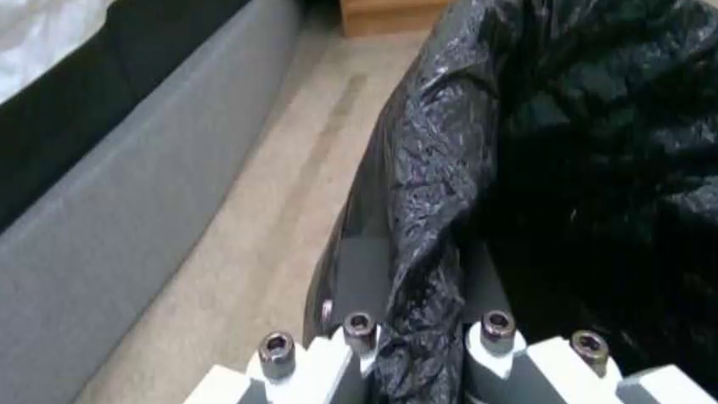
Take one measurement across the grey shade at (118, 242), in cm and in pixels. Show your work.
Physical size ≈ 18.5 cm
Opposite edges: (52, 188), (165, 280)
Size in pixels = sqrt((165 - 52)^2 + (280 - 188)^2) = 146 px
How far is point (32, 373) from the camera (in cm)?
46.8
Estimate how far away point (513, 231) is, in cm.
20.2
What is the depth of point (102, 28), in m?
0.52
